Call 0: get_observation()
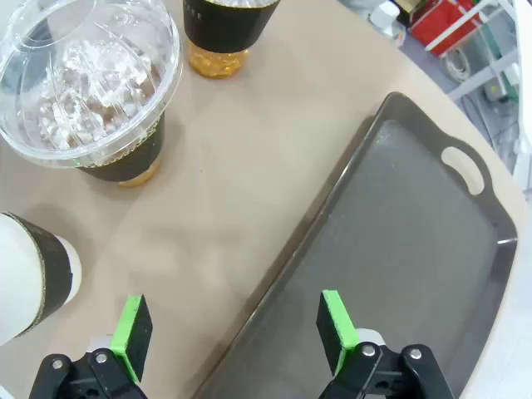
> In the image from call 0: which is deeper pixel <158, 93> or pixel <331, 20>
Pixel <331, 20>.
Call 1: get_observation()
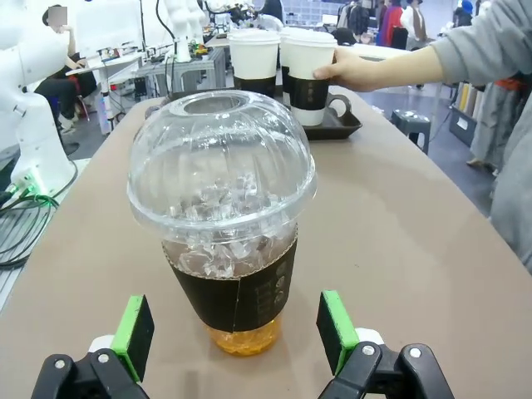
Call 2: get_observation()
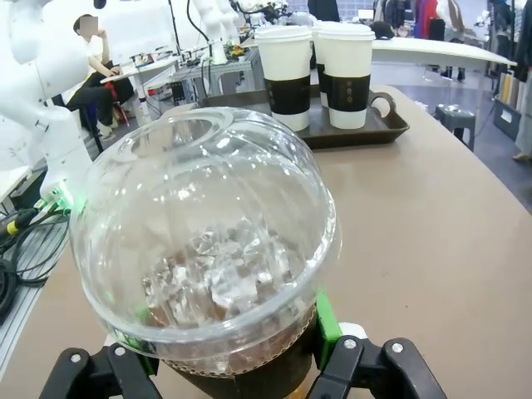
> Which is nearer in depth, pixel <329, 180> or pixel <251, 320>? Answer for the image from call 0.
Pixel <251, 320>.
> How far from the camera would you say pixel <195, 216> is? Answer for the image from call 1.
10.9 cm.
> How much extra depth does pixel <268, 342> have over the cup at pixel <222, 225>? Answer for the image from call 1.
9.7 cm.
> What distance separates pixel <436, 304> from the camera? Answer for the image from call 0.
29.3 cm.
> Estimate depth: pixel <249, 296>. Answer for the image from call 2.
8.2 cm.
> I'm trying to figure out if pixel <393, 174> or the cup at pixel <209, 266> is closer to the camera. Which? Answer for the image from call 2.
The cup at pixel <209, 266>.
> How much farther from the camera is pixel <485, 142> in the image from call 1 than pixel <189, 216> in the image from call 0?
185.7 cm.
